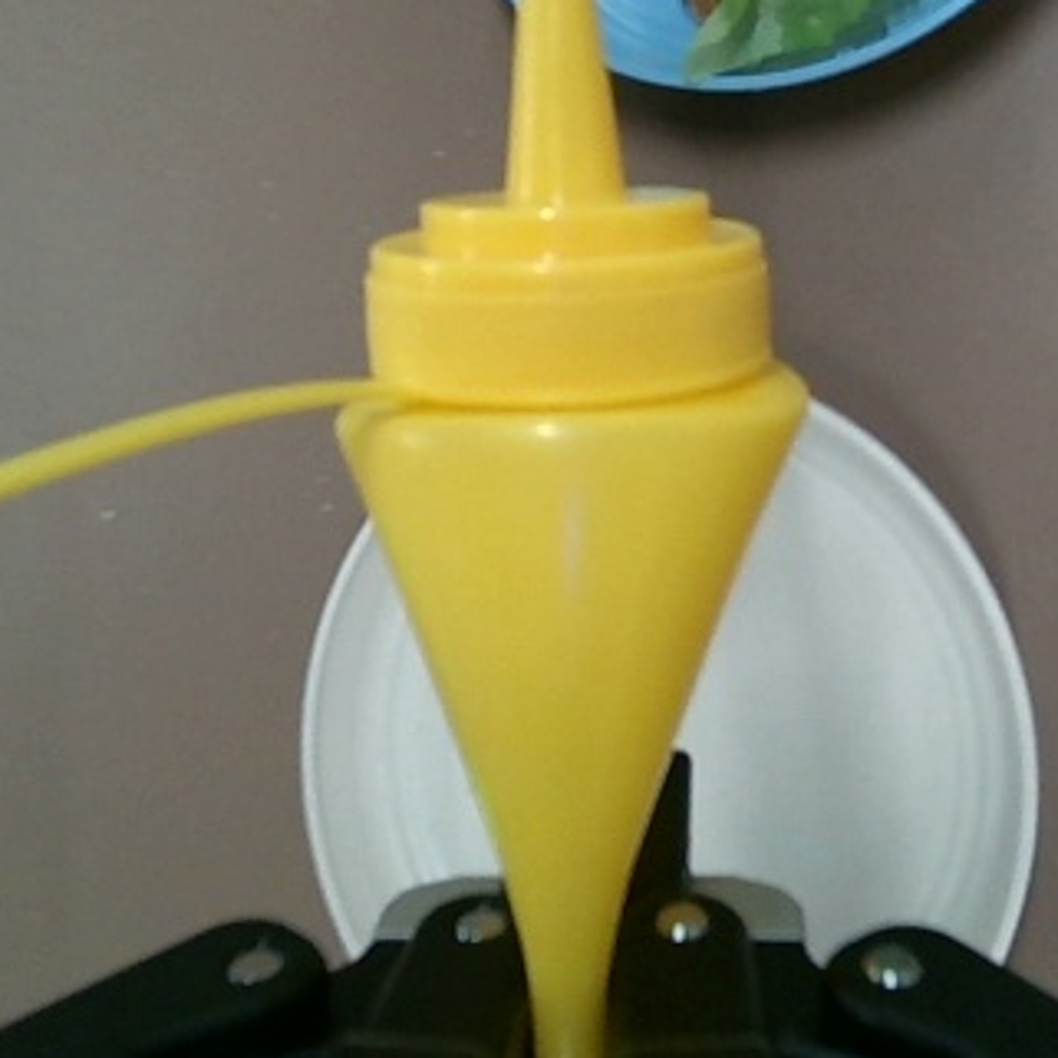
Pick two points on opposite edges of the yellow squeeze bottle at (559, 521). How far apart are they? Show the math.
Real size ≈ 3.6 cm
Edges: (349, 465), (737, 569)
Size in pixels = √((737 - 349)² + (569 - 465)²) = 402 px
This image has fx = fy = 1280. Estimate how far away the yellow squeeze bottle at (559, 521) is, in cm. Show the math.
Distance = focal length × real size / size in pixels = 1280 × 3.6 / 402 = 11.5 cm
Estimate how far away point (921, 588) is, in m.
0.308
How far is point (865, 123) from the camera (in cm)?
35.0
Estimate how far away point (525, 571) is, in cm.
10.8
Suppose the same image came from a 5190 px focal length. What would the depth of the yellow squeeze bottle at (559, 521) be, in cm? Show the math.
Distance = focal length × real size / size in pixels = 5190 × 3.6 / 402 = 46.5 cm
